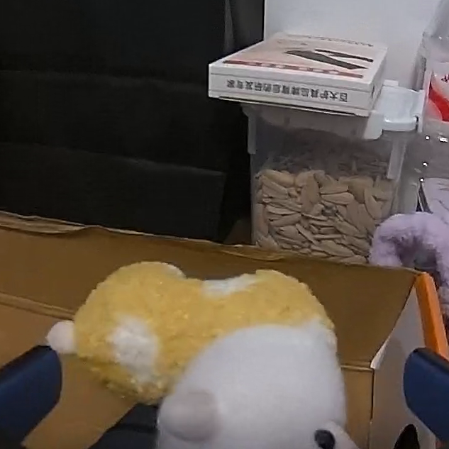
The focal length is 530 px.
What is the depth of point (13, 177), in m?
0.44
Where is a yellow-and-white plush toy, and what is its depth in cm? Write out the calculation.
Location: (148, 318)
Edge pixels: (73, 354), (305, 286)
Size in pixels = sqrt((305 - 73)^2 + (354 - 286)^2) = 242 px
True size ≈ 9.4 cm
Distance from the camera = focal length * true size / size in pixels = 530 * 9.4 / 242 = 20.6 cm
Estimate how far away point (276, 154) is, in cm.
35.4
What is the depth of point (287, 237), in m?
0.38
